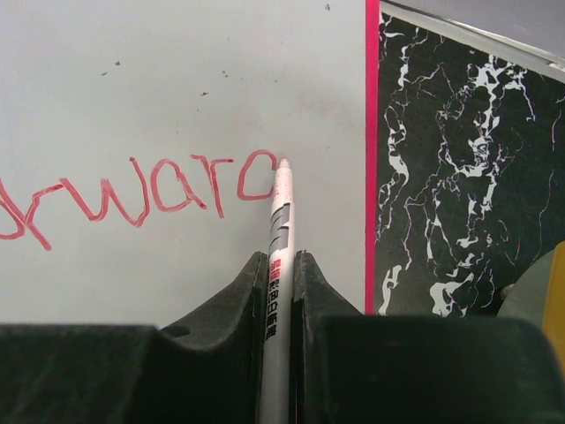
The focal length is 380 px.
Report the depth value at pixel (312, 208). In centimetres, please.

20.5 centimetres.

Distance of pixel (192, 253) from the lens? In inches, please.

8.2 inches.

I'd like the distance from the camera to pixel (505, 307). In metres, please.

0.317 metres.

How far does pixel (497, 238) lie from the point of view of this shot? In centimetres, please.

37.6 centimetres.

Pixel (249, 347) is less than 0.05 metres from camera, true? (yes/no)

No.

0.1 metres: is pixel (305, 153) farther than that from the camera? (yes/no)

Yes.

